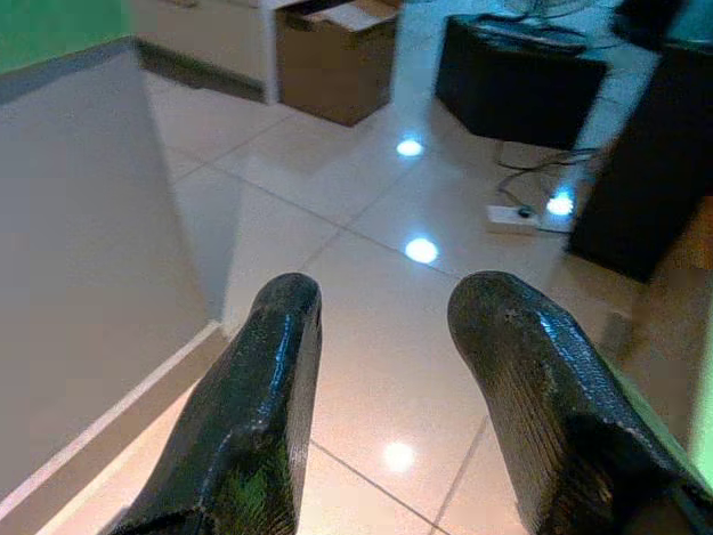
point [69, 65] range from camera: 48.3 centimeters
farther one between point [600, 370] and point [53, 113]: Point [53, 113]
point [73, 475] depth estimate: 73.9 centimeters
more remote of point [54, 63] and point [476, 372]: Point [54, 63]
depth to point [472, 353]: 9.3 centimeters
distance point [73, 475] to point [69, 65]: 62.2 centimeters
